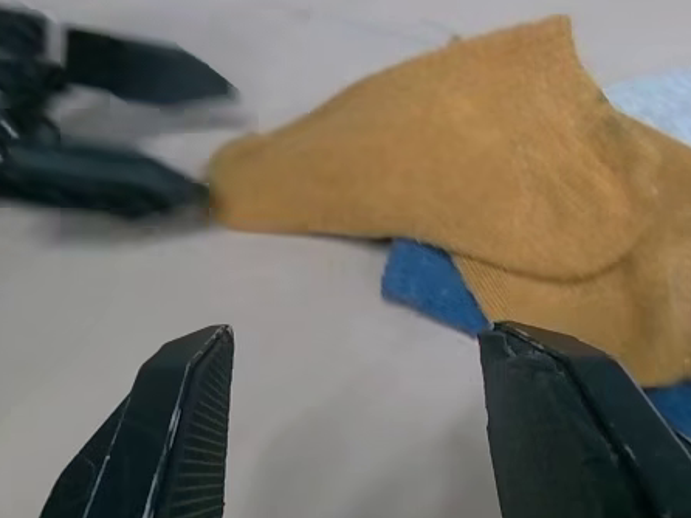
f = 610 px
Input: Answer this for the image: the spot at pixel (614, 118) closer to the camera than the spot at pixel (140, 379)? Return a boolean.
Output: false
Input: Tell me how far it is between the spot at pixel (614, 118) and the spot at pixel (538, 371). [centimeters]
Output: 15.6 centimetres
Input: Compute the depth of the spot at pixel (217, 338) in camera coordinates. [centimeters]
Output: 9.1 centimetres
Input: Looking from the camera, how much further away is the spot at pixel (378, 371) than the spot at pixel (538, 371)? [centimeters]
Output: 10.0 centimetres
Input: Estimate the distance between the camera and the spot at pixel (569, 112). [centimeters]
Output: 20.7 centimetres
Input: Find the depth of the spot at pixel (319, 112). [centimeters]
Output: 24.0 centimetres
